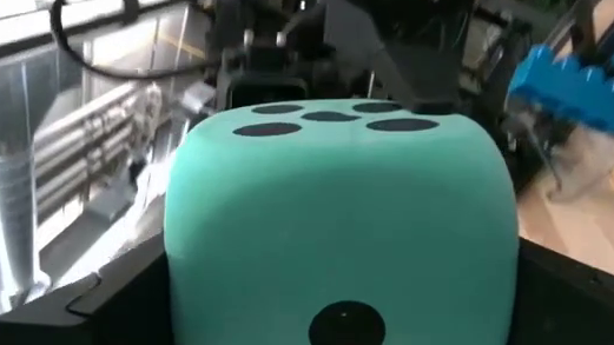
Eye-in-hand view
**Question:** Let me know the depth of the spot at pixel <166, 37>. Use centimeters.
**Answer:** 355.7 cm.

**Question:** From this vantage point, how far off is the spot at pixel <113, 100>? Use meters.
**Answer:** Roughly 3.118 m from the viewpoint.

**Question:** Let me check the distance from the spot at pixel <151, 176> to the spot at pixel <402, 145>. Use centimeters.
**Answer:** ~410.8 cm

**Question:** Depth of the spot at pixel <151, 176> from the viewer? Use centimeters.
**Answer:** Roughly 385.5 cm from the viewpoint.

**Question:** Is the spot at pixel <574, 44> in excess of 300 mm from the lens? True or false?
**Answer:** True.

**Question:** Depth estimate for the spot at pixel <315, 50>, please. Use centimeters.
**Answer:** Maybe 20.1 cm.

